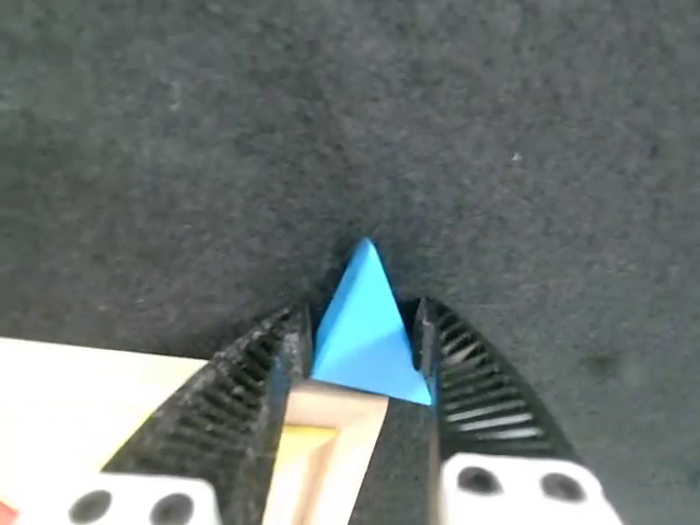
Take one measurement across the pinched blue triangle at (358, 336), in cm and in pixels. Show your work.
True size ≈ 2.3 cm
Edge pixels: (314, 353), (401, 320)
Size in pixels = √((401 - 314)² + (353 - 320)²) = 93 px
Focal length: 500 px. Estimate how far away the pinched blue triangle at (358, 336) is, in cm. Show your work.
Distance from the camera = focal length · true size / size in pixels = 500 · 2.3 / 93 = 12.4 cm
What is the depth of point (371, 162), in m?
0.113
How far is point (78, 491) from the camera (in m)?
0.076
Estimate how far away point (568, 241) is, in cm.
13.2
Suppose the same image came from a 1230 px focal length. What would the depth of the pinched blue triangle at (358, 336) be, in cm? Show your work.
Distance from the camera = focal length · true size / size in pixels = 1230 · 2.3 / 93 = 30.4 cm
